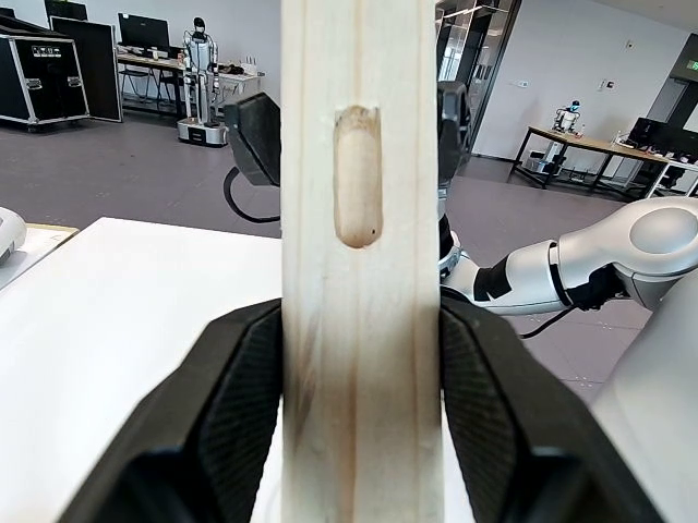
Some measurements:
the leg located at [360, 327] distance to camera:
8.3 cm
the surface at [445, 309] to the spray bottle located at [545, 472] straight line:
not visible
